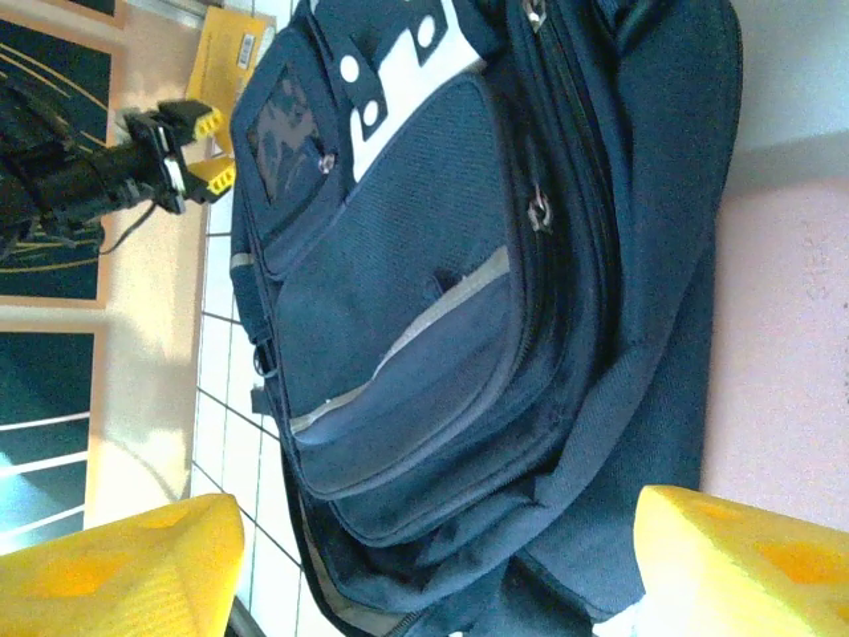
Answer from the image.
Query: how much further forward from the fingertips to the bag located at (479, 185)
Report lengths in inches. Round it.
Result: ~5 in
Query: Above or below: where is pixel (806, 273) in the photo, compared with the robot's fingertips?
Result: above
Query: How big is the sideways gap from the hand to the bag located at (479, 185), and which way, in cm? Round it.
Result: right 2 cm
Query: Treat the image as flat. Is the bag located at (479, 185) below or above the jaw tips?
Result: above
